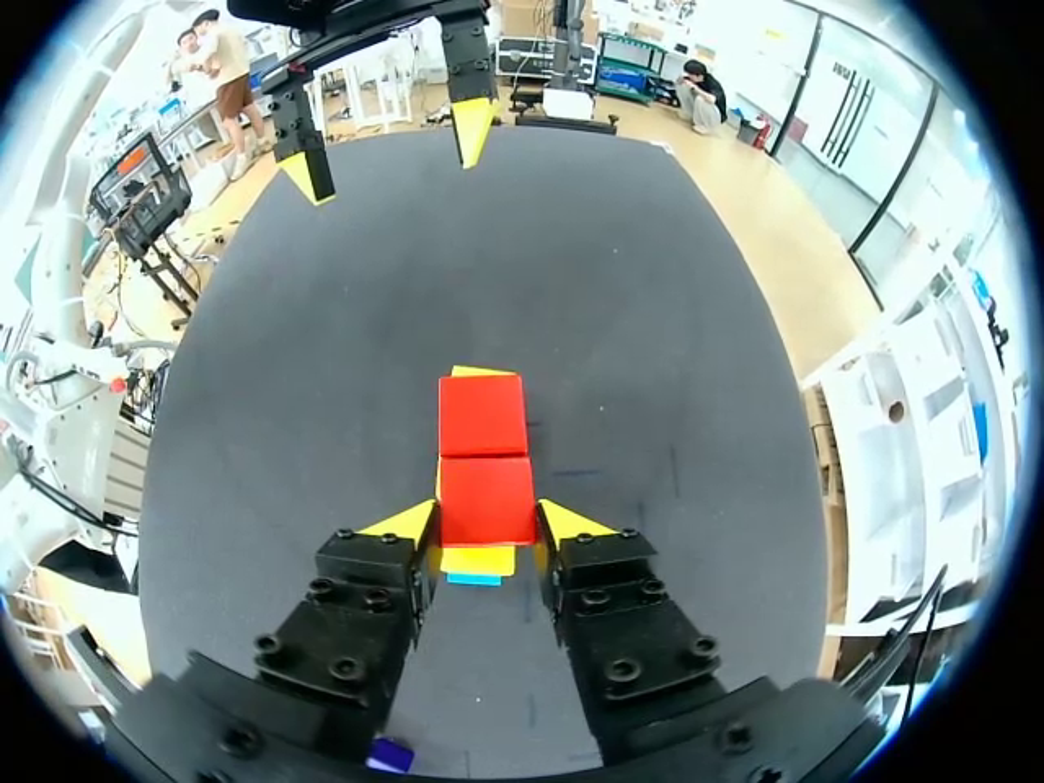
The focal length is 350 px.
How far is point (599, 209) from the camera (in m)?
0.356
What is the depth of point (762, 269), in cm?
142.2
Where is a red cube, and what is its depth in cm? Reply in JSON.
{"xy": [480, 406], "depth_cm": 11.6}
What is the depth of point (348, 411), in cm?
24.4
